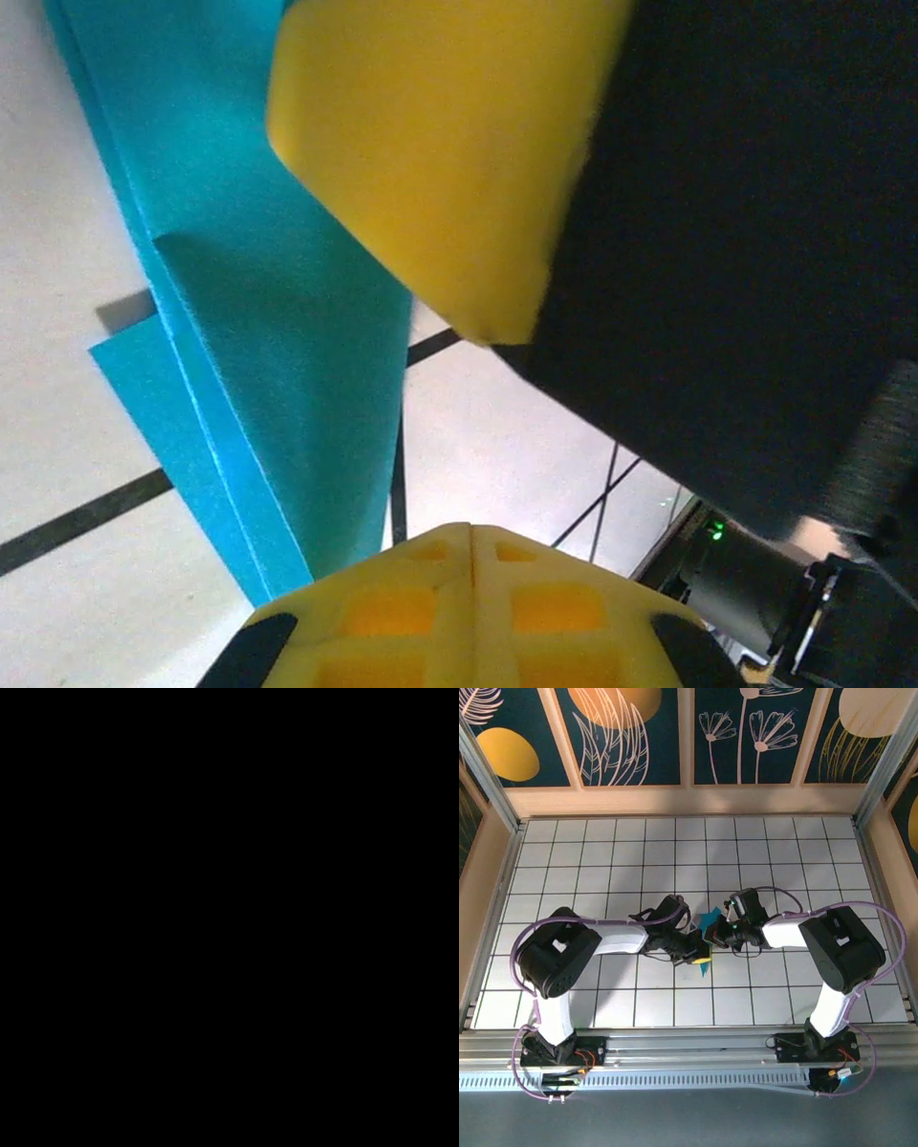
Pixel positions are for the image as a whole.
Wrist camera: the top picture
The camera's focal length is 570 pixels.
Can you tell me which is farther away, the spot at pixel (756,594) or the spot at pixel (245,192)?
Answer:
the spot at pixel (756,594)
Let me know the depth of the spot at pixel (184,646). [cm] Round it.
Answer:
8 centimeters
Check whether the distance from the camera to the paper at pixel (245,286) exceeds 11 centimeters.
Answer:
no
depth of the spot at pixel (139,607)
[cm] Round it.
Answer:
7 centimeters
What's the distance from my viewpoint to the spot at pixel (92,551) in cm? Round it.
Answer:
7 centimeters
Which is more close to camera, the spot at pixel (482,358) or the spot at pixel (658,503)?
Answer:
the spot at pixel (482,358)
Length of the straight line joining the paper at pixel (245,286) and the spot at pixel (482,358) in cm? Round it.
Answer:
6 centimeters
